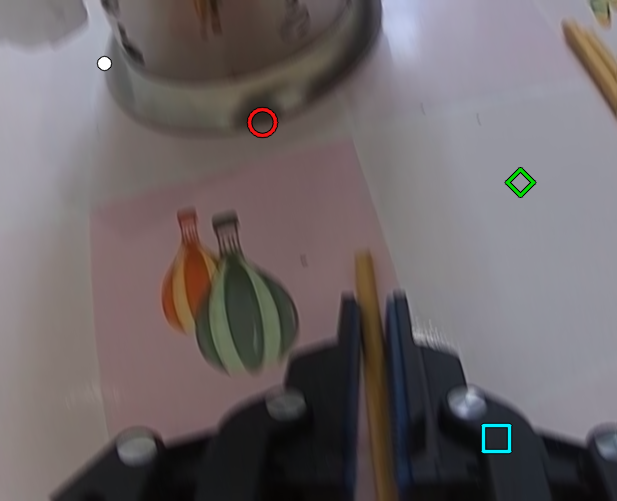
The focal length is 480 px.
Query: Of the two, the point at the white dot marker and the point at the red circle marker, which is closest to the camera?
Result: The point at the red circle marker.
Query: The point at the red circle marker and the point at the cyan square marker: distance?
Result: Approximately 12.7 centimetres.
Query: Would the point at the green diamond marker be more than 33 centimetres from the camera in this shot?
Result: No.
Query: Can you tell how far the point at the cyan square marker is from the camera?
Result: Approximately 6.9 centimetres.
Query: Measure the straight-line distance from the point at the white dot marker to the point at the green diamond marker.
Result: Approximately 17.7 centimetres.
